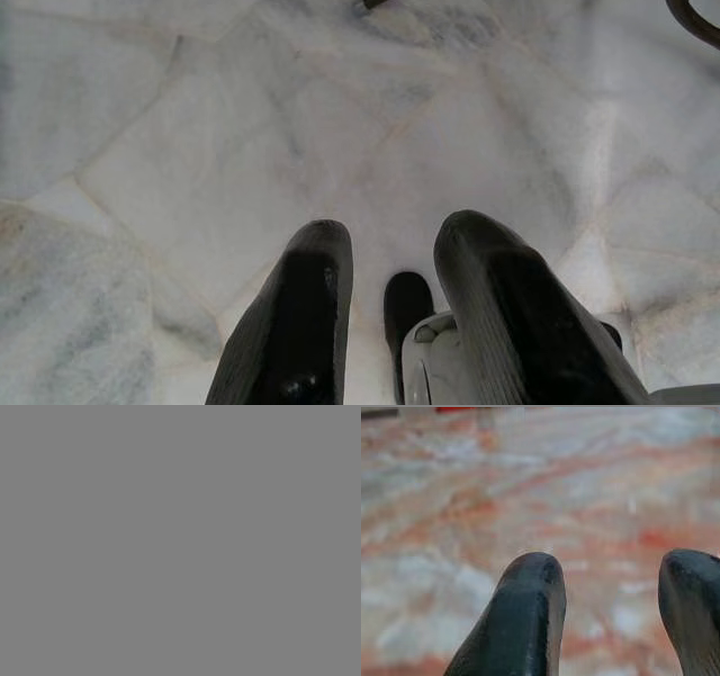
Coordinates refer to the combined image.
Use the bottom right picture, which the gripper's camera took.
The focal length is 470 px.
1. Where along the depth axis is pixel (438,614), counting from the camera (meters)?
About 0.309 m.
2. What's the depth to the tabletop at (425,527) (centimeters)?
About 44.1 cm.
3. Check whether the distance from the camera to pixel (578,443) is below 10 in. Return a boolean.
False
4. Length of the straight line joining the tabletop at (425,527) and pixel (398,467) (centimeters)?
About 22.9 cm.
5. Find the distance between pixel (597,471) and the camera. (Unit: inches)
About 20.5 in.
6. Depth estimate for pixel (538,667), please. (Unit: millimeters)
About 64 mm.
